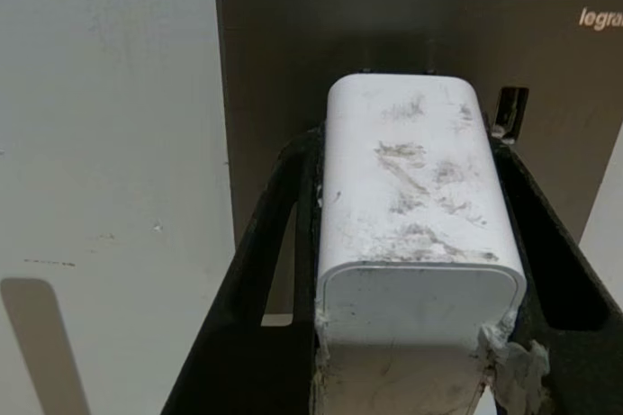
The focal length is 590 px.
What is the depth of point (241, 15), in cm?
11.5
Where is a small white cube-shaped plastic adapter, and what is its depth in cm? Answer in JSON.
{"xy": [420, 266], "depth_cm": 8.3}
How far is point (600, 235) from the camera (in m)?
0.17
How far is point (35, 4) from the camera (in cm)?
12.2
